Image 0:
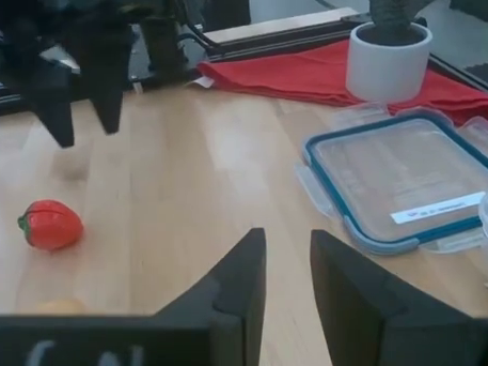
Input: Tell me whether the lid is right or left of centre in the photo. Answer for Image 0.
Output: right
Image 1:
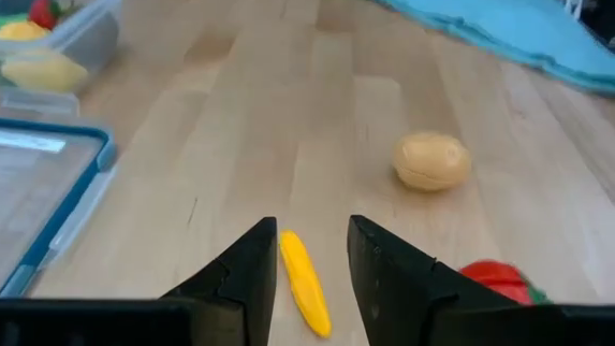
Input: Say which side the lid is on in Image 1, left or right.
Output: left
